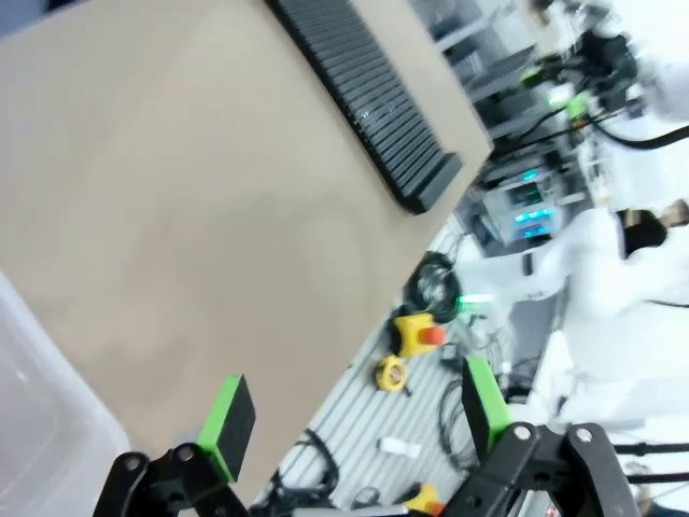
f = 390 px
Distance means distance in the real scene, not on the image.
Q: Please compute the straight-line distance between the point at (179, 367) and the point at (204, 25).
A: approx. 43.5 cm
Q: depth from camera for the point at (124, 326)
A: approx. 33.7 cm
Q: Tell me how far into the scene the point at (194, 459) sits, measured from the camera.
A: approx. 9.6 cm
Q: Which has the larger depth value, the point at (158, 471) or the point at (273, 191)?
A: the point at (273, 191)
